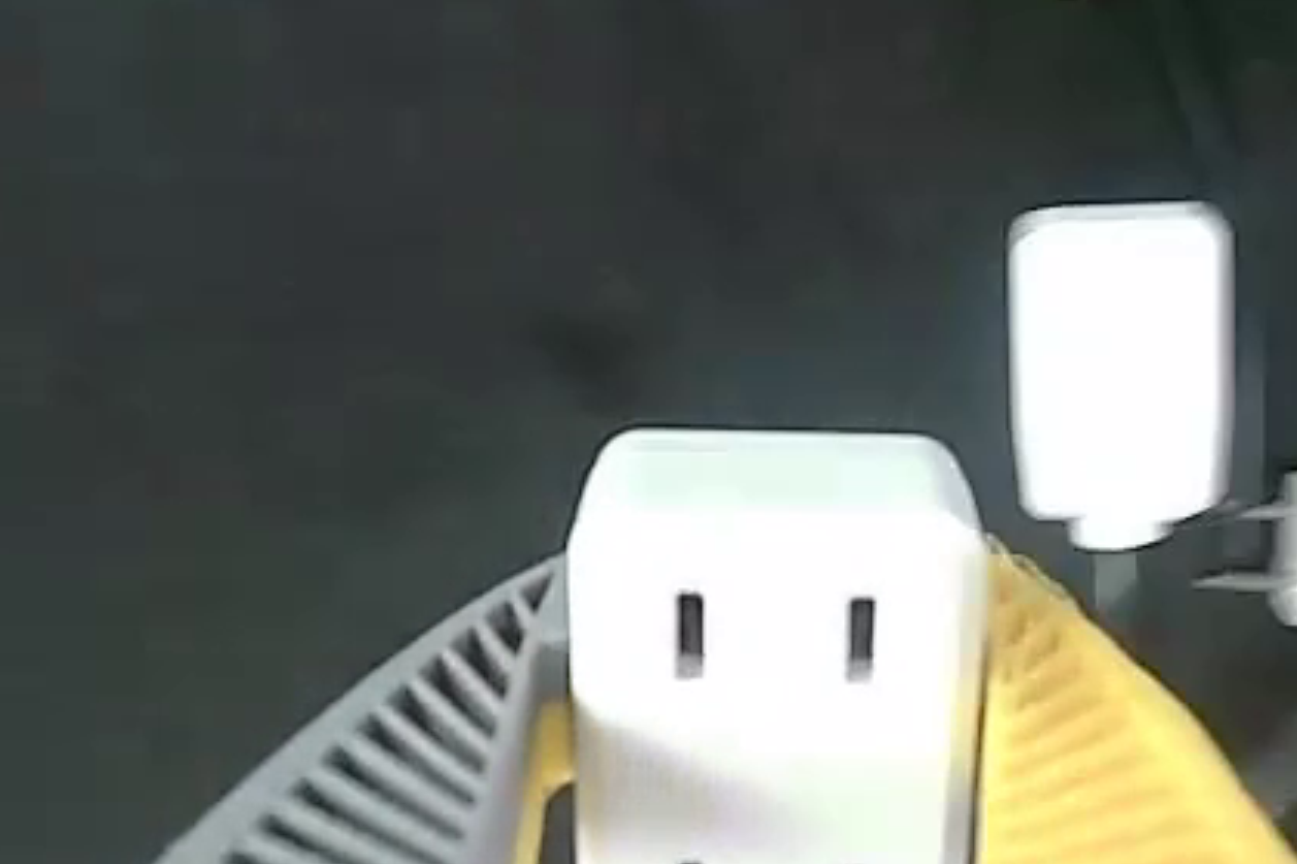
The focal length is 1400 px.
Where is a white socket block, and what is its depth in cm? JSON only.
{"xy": [1122, 311], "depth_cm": 22.2}
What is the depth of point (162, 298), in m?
0.282
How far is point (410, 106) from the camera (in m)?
0.260
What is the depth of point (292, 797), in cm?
9.6
